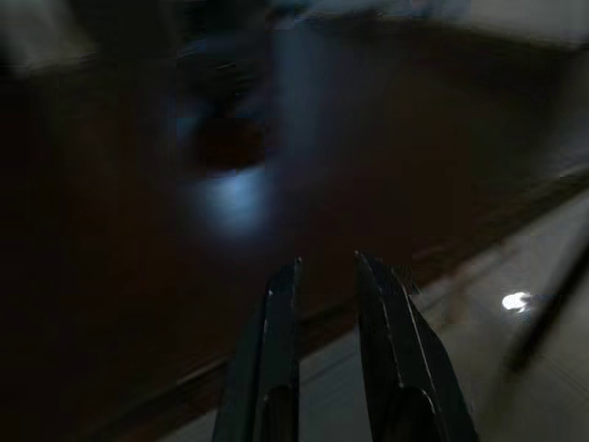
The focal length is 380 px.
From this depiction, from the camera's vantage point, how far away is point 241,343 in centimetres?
7.8

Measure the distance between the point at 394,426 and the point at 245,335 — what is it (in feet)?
0.111

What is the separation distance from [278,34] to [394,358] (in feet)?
2.926

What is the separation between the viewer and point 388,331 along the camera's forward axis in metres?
0.076

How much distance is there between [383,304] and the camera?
0.082 meters

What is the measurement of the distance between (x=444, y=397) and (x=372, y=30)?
93.8 cm

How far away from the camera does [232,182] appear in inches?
11.68

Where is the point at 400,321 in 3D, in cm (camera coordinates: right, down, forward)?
(2.1, 2.1, 7.8)

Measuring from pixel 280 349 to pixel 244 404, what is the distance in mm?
12

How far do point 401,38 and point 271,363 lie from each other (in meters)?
0.912

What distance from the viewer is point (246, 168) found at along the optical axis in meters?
0.312

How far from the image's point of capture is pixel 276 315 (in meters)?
0.082

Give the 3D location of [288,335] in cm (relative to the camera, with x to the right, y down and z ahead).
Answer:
(-0.2, 2.4, 7.7)

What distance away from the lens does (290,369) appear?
0.230 ft

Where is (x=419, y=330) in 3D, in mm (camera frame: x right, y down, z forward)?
(25, 22, 76)

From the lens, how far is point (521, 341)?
0.835 metres

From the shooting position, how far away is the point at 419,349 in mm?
72
